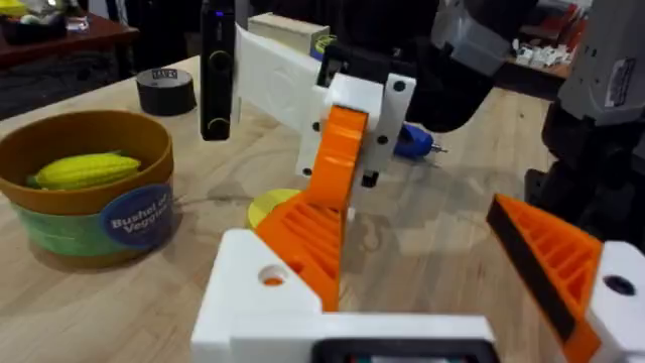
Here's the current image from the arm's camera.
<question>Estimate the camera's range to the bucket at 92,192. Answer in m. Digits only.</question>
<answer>0.275</answer>
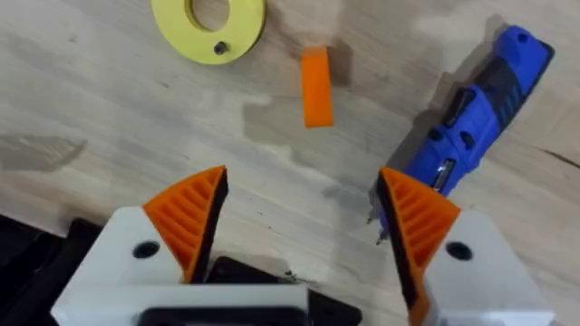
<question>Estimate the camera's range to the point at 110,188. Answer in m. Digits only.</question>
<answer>0.366</answer>
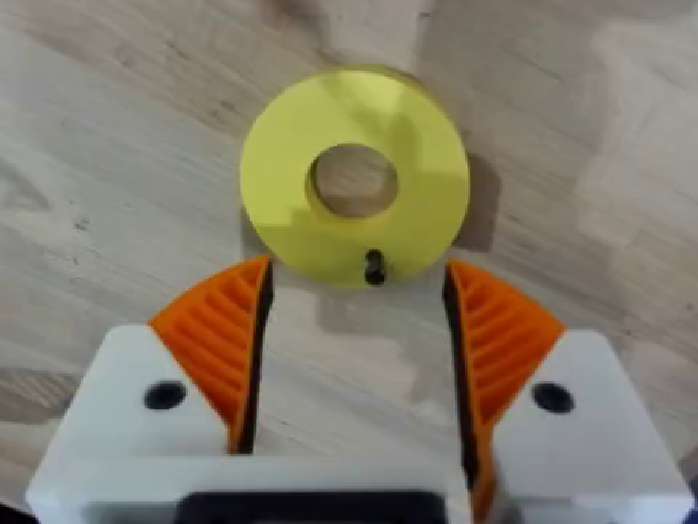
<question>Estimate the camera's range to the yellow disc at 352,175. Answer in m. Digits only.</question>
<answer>0.219</answer>
